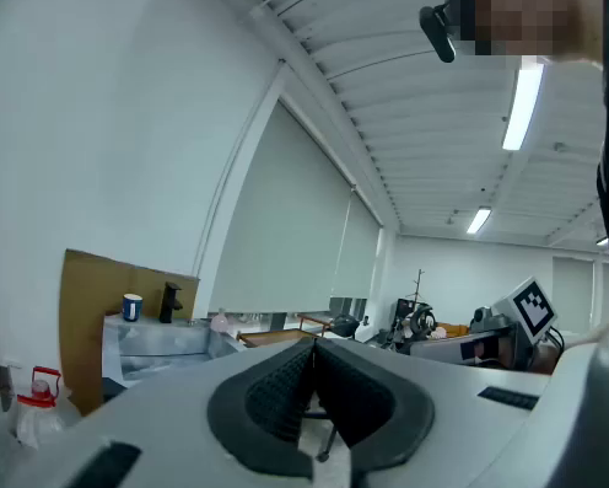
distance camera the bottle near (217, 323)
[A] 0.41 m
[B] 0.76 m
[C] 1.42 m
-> B
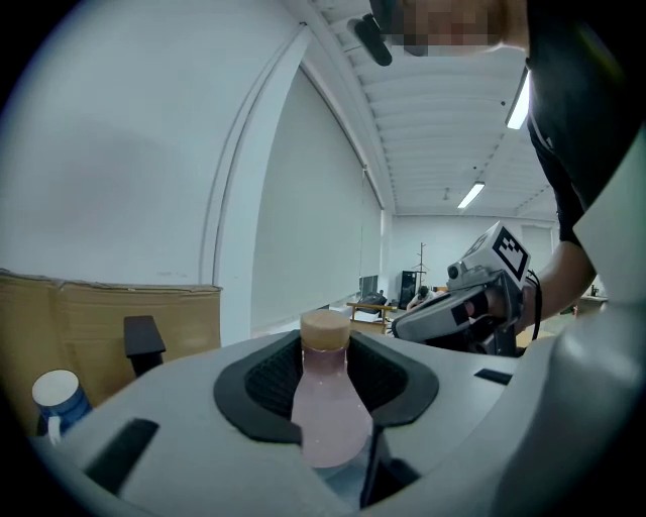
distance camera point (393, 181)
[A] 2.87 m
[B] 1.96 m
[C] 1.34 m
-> A
